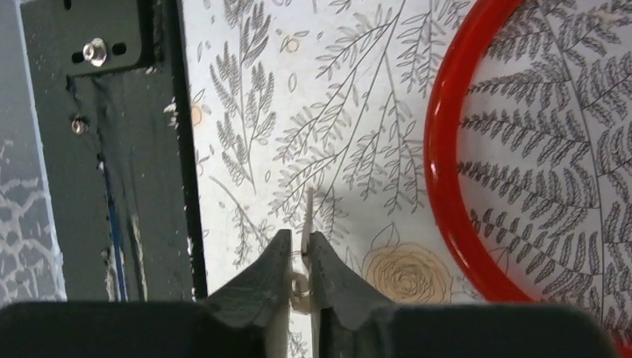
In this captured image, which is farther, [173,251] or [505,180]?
[173,251]

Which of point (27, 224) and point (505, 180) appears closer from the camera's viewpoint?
point (505, 180)

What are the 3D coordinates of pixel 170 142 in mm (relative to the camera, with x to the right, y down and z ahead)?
(-82, -20, 211)

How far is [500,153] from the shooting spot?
0.150 metres

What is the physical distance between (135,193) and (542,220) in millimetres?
213

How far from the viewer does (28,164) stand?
26.2 cm

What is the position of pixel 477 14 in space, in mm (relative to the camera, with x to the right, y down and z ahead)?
(58, -59, 139)

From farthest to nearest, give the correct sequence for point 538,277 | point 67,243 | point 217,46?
point 67,243
point 217,46
point 538,277

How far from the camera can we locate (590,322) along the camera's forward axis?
3.4cm

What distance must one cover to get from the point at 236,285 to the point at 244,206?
11.3 centimetres

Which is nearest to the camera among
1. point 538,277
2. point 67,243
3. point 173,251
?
point 538,277

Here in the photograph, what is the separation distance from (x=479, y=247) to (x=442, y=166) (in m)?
0.035

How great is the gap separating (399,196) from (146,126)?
5.82 inches

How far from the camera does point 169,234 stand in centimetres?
22.1

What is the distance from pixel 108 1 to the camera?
0.670 ft

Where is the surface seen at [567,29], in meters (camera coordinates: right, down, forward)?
(0.088, -0.052, 0.137)

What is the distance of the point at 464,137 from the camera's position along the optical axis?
15.4cm

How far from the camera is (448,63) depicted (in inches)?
5.66

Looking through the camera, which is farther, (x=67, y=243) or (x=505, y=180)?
(x=67, y=243)

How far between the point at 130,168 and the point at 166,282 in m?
0.074

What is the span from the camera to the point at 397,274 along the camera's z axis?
17.2cm

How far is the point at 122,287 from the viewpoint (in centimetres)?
24.1

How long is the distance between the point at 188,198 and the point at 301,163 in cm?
7.5
